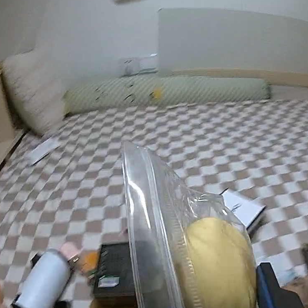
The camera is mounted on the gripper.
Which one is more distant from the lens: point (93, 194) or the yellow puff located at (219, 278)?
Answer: point (93, 194)
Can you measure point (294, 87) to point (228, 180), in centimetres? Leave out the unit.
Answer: 87.7
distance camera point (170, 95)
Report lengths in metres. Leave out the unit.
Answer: 1.044
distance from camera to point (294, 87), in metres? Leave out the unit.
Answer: 1.154
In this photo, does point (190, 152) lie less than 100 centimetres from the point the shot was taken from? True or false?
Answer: True.
